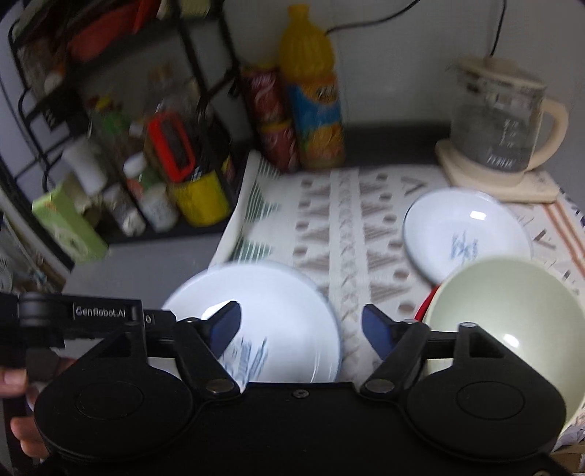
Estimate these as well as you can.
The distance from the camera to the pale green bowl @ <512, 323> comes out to 19 cm.
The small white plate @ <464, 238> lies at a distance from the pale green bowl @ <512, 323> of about 15 cm.
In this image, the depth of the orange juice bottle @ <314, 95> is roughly 36 cm.
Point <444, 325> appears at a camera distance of 18 cm.
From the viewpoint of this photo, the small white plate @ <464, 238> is 31 cm away.
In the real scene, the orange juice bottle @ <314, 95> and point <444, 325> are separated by 34 cm, point to point.
